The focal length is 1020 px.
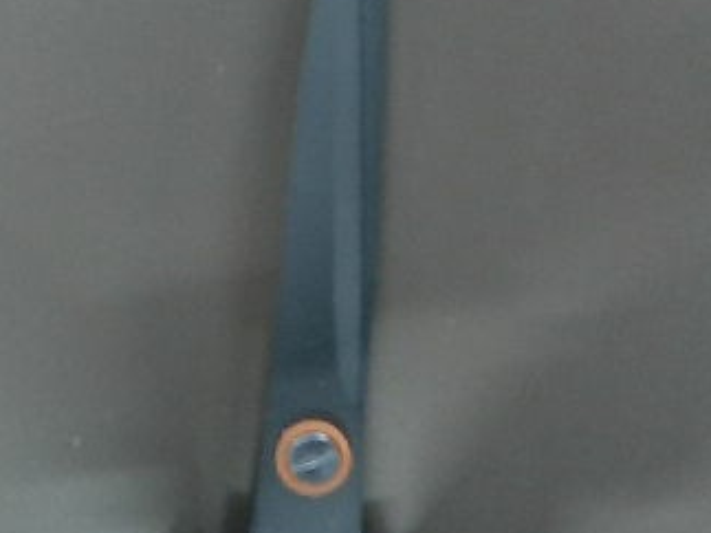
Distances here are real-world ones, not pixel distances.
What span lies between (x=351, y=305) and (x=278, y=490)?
0.028 m

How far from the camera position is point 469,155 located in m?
0.147

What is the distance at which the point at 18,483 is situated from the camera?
0.149 metres

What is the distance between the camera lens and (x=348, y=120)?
14.1 centimetres

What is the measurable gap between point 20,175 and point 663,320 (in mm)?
94

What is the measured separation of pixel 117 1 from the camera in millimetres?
140

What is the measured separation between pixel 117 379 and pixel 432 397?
4.6 cm

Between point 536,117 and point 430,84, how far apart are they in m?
0.015

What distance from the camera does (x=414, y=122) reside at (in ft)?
0.477

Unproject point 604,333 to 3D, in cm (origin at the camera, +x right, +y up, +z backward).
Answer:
(3.5, -1.0, -15.2)

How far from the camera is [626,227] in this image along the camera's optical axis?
0.150 meters

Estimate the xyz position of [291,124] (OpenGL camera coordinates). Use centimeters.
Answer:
(-0.9, 2.0, -14.4)

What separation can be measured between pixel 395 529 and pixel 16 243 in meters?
0.070

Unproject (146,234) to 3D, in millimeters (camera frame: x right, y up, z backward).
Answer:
(-30, 5, -145)

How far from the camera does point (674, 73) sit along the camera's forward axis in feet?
0.483

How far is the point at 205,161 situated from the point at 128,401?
37 millimetres

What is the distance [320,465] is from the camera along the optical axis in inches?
5.72

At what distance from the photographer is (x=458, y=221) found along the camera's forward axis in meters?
0.148
